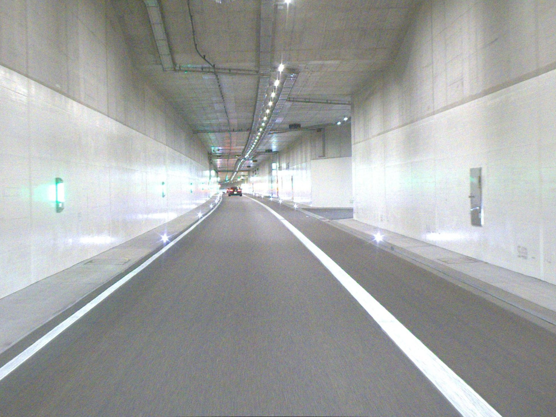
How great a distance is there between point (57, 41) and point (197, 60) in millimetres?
15039

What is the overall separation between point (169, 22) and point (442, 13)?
694 centimetres

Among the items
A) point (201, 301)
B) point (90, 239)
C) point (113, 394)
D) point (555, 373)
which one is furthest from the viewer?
point (90, 239)

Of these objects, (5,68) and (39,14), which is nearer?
(5,68)

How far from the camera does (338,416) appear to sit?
305 inches

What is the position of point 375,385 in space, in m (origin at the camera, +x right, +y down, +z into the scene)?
(0.73, 1.32, 8.95)

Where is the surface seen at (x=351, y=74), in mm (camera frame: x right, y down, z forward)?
(2474, -4487, 40082)

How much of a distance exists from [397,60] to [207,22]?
7475mm

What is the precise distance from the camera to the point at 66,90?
1991 cm

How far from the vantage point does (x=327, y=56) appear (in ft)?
112

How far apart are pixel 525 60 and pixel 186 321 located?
8686 millimetres

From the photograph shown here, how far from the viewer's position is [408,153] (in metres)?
34.5

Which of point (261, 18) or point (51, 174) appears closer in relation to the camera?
point (51, 174)

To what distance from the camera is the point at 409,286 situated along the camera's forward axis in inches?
667

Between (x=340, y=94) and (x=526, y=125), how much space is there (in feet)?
100

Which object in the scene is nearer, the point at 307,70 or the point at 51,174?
the point at 51,174

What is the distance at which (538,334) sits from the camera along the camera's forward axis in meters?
11.7

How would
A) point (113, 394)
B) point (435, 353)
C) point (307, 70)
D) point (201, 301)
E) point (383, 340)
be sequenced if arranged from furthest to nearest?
point (307, 70) > point (201, 301) > point (383, 340) > point (435, 353) > point (113, 394)

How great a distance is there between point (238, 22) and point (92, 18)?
25.0ft

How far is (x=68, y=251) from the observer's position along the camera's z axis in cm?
1968

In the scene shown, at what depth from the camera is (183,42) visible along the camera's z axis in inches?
1268

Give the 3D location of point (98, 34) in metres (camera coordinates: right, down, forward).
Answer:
(-3.66, -3.52, 24.19)

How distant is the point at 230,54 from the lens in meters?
33.6
